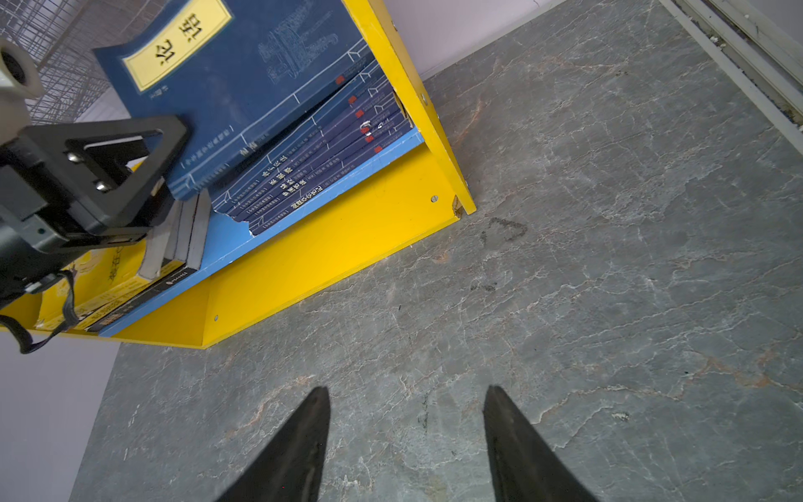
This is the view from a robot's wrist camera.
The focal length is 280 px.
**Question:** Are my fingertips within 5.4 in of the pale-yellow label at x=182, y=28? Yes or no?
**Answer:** no

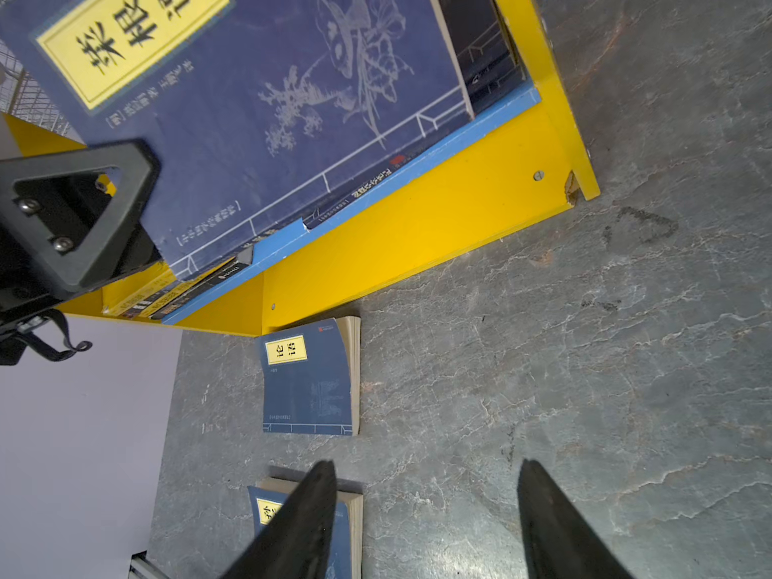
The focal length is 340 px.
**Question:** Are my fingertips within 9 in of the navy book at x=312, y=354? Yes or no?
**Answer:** no

